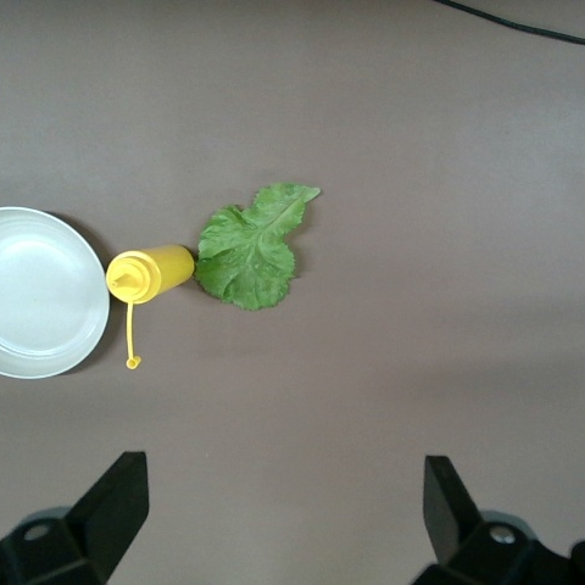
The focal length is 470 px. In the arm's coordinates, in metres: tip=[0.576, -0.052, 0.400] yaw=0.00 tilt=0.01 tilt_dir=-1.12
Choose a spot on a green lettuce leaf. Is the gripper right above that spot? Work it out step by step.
Green lettuce leaf: pixel (246, 265)
Going straight down, the gripper lands at: (306, 301)
Offset right in the picture ≈ -0.067 m
Offset up in the picture ≈ 0.046 m
Picture right, in the arm's axes = (cos(yaw), sin(yaw)) = (cos(0.00), sin(0.00)) = (1.000, 0.000)
Picture up, in the arm's axes = (-sin(yaw), cos(yaw)) = (0.000, 1.000)
Move = offset right · picture right + offset up · picture up = -0.067 · (1.000, 0.000) + 0.046 · (0.000, 1.000) = (-0.067, 0.046) m
Target = tip + move = (0.576, -0.052) + (-0.067, 0.046) = (0.509, -0.006) m
Distance to move = √((-0.067)² + 0.046²) = 0.081 m
Lined up (within 0.02 m)? 0.081 ≥ 0.02, so no
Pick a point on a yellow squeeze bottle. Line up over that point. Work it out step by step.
Yellow squeeze bottle: pixel (140, 274)
Going straight down, the gripper lands at: (306, 301)
Offset right in the picture ≈ -0.139 m
Offset up in the picture ≈ 0.047 m
Picture right, in the arm's axes = (cos(yaw), sin(yaw)) = (cos(0.00), sin(0.00)) = (1.000, 0.000)
Picture up, in the arm's axes = (-sin(yaw), cos(yaw)) = (0.000, 1.000)
Move = offset right · picture right + offset up · picture up = -0.139 · (1.000, 0.000) + 0.047 · (0.000, 1.000) = (-0.139, 0.047) m
Target = tip + move = (0.576, -0.052) + (-0.139, 0.047) = (0.437, -0.005) m
Distance to move = √((-0.139)² + 0.047²) = 0.147 m
Lined up before moving (within 0.02 m)? 0.147 ≥ 0.02, so no
